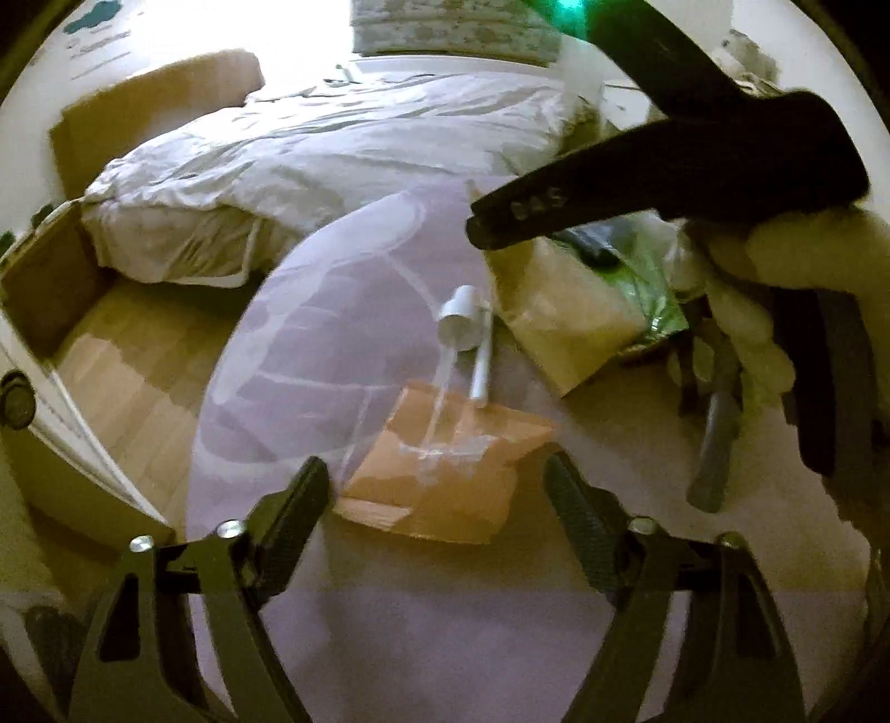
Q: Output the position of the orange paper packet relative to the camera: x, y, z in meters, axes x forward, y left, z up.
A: 0.123, -0.001, -0.037
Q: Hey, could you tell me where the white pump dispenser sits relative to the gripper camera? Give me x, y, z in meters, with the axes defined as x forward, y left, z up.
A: 0.164, -0.013, 0.021
